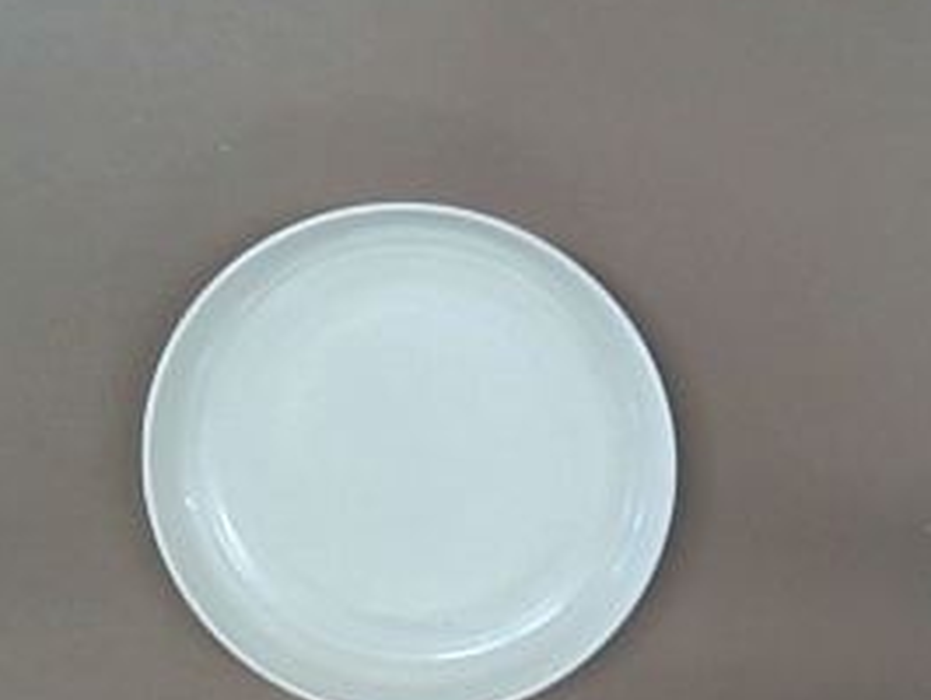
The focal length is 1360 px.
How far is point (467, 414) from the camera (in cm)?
52.0
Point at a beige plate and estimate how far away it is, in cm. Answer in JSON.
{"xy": [414, 463], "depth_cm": 52.5}
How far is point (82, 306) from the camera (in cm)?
51.7
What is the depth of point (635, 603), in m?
0.518
